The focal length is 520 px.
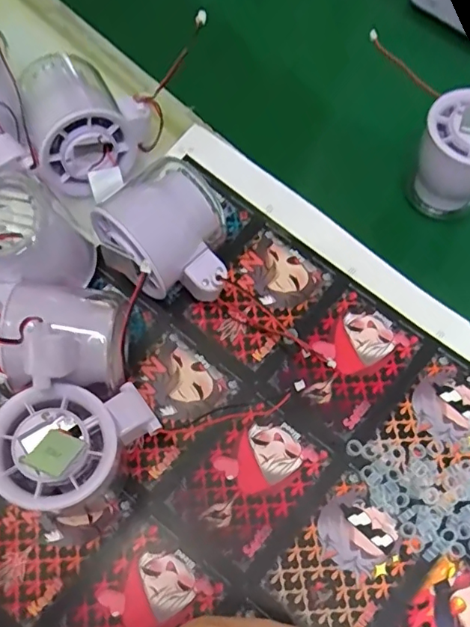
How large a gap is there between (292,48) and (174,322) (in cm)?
50.3

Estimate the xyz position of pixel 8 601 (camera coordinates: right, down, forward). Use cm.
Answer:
(-11.6, 14.8, 24.5)

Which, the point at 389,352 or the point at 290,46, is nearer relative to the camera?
the point at 389,352

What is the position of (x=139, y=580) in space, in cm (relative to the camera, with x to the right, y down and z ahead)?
(-5.0, 14.0, 25.1)

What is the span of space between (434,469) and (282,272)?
14.9 cm

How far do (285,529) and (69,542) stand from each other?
4.58 inches

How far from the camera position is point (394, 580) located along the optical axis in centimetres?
25.3

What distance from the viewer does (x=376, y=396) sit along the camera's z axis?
0.303 metres

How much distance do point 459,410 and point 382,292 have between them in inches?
3.40

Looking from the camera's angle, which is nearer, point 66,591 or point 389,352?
point 66,591

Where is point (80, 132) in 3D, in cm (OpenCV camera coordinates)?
(-8.9, -10.0, 32.7)

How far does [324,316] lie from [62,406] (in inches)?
6.48

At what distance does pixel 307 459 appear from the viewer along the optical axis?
28.5 centimetres

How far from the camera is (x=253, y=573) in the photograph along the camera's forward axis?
25.4 cm

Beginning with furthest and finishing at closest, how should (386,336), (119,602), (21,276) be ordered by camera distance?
(386,336) → (21,276) → (119,602)

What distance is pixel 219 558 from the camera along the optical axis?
0.257m

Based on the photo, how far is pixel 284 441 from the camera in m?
0.290

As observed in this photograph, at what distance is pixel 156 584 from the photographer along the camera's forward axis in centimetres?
25.0

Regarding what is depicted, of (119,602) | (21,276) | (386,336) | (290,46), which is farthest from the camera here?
(290,46)

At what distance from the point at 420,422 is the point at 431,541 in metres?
0.067

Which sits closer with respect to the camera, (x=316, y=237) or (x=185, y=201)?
(x=185, y=201)

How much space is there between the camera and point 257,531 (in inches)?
10.40

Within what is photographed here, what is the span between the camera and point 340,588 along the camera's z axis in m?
0.251
